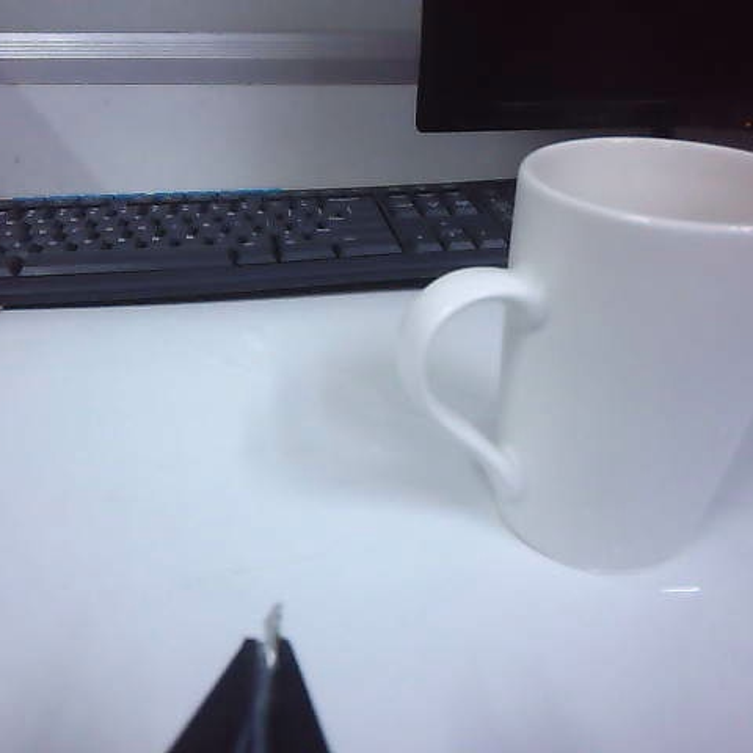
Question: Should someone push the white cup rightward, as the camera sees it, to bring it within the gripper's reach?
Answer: no

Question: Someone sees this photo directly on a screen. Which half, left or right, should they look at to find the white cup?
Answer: right

